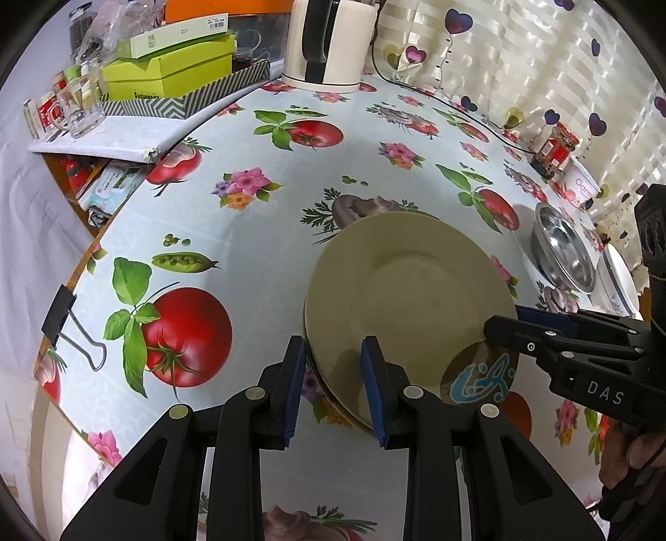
The point at (456, 238) and the point at (379, 209): how much farther off is the second one (cm)?
=> 4.8 centimeters
Please report the distance between the lens and the point at (187, 390). In cm, please.
=> 12.7 centimeters
Estimate the distance that separates the point at (352, 361) and the point at (187, 390). In cm, please.
=> 10.1 centimeters
Does the point at (243, 165) lie farther from the camera than the point at (215, 263)?
=> Yes
